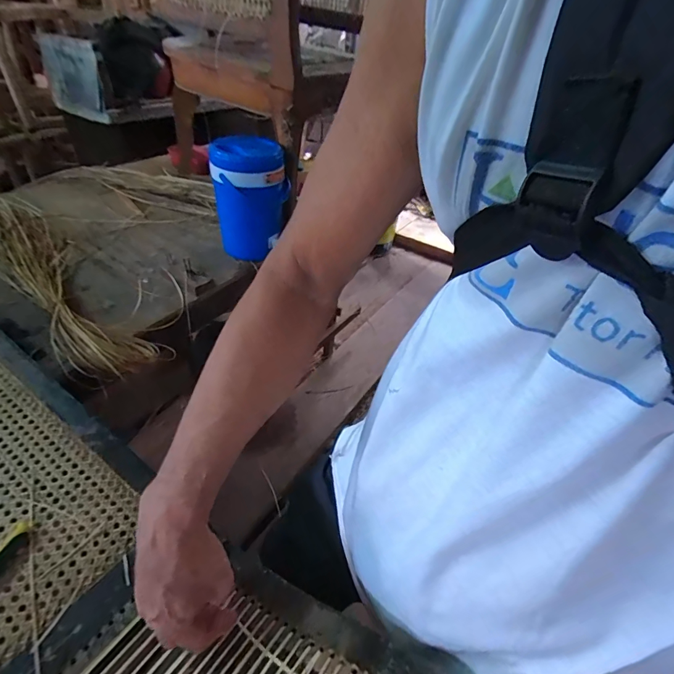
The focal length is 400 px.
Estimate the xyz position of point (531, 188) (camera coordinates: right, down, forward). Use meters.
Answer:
(0.076, -0.058, 0.156)

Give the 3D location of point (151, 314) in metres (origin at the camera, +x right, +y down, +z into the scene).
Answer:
(-0.384, -0.047, 0.820)

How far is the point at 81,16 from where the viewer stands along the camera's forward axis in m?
1.578

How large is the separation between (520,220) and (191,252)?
969 millimetres

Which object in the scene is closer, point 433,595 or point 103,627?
point 433,595

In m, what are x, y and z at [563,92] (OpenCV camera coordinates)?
(0.081, -0.087, 0.141)

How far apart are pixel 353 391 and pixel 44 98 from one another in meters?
2.102

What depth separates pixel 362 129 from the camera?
0.792ft

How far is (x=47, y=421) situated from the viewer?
1.747 ft

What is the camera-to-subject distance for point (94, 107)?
149.9 cm

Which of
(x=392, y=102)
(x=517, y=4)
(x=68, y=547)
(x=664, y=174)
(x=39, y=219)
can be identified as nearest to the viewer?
(x=664, y=174)

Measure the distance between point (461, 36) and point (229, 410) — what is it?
0.279 metres

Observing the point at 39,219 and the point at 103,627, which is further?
the point at 39,219

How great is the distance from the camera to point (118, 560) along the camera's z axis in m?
0.435

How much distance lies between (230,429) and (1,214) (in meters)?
1.080

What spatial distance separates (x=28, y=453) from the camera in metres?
0.499

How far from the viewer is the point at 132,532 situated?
456 millimetres

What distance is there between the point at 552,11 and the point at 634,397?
0.147m

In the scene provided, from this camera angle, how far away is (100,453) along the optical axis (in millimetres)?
517

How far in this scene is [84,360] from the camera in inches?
27.01

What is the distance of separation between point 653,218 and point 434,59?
12.1 cm

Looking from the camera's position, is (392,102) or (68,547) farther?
(68,547)

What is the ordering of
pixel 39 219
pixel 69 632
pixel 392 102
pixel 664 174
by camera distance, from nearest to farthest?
pixel 664 174 → pixel 392 102 → pixel 69 632 → pixel 39 219
